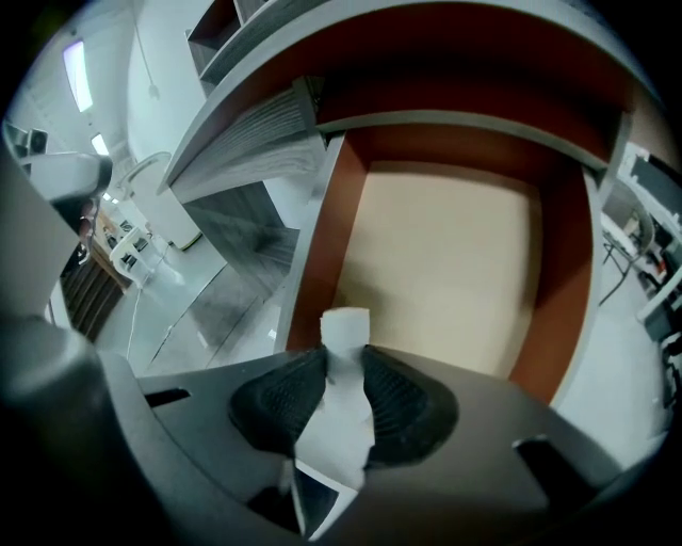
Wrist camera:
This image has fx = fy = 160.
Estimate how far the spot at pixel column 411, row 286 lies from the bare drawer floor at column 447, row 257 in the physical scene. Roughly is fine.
4 cm
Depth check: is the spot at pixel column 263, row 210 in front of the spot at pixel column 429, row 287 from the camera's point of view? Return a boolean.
false
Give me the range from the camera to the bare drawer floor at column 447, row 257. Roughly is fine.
11 cm
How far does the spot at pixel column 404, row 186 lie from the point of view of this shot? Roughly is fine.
13 cm
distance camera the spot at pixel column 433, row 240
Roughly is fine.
12 cm
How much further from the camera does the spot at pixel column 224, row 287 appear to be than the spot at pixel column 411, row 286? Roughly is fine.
51 cm
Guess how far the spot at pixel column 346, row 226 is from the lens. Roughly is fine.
13 cm
